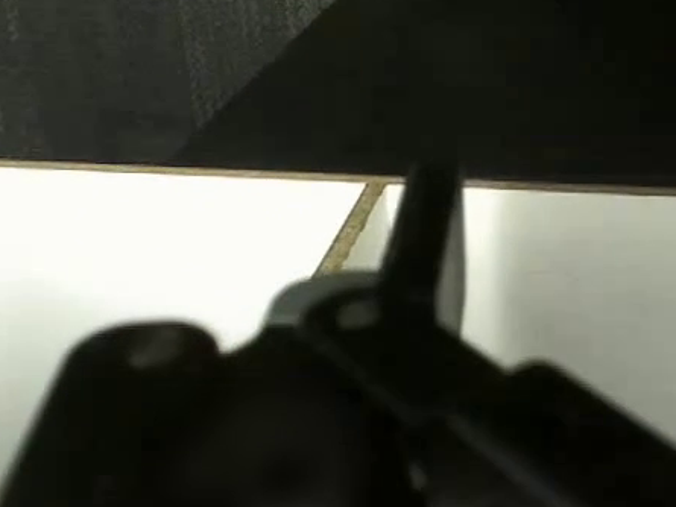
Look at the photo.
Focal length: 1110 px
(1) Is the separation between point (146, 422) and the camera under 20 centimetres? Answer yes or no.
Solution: Yes
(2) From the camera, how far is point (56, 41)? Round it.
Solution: 127 centimetres
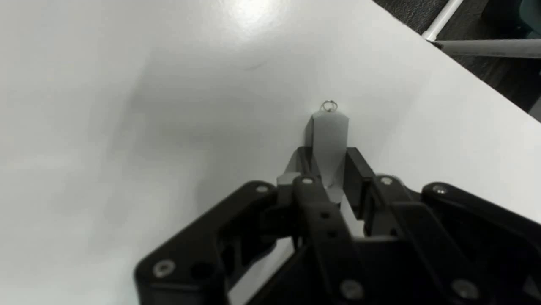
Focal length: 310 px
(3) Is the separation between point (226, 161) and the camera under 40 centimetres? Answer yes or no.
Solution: Yes
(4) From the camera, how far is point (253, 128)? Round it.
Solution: 16 centimetres
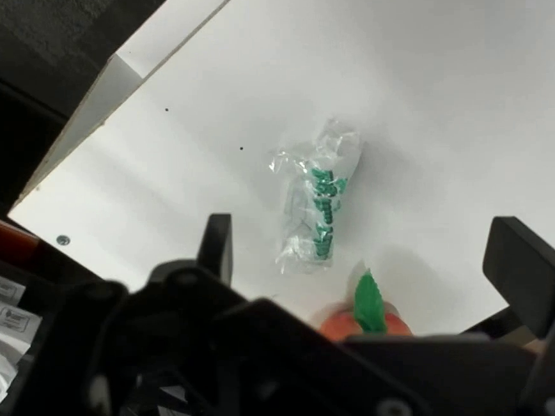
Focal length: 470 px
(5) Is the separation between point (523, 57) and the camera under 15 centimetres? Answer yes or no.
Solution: No
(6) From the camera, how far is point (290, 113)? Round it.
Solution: 25 centimetres
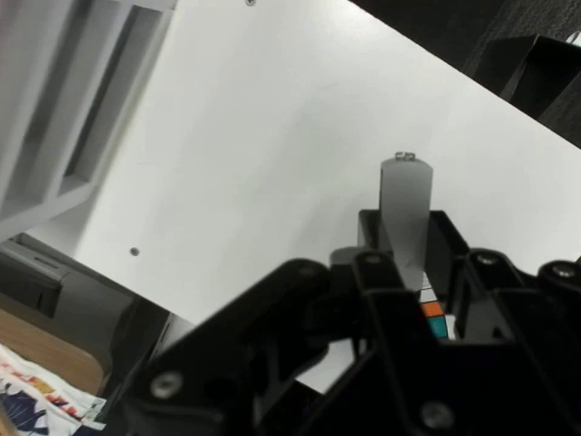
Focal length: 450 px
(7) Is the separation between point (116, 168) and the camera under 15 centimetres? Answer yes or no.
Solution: No
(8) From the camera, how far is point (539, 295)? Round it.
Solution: 10 centimetres
